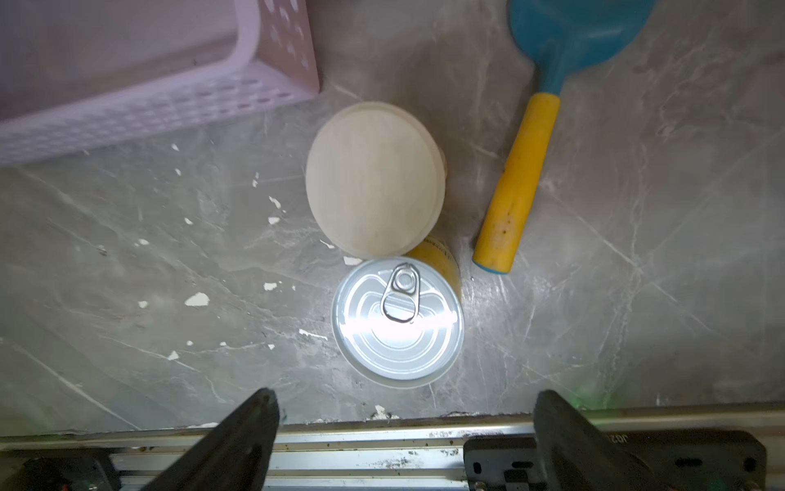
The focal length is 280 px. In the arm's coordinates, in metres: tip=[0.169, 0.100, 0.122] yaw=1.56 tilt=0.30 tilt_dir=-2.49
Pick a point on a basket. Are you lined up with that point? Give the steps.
Basket: at (148, 106)
Where the gripper would land: (421, 319)
Gap right in the image ~ -0.147 m
Gap up in the image ~ 0.104 m
Image right, in the arm's axes = (cos(yaw), sin(yaw)) = (cos(1.56), sin(1.56)) = (0.011, 1.000)
Image up, in the arm's axes = (-sin(yaw), cos(yaw)) = (-1.000, 0.011)
Move = gap right * image right + gap up * image up = -0.147 * (0.011, 1.000) + 0.104 * (-1.000, 0.011) = (-0.106, -0.146) m
New position = tip + move = (0.169, 0.100) + (-0.106, -0.146) = (0.063, -0.046) m
Length of the move = sqrt((-0.106)**2 + (-0.146)**2) = 0.180 m
Lined up (within 0.02 m)? 0.180 >= 0.02, so no
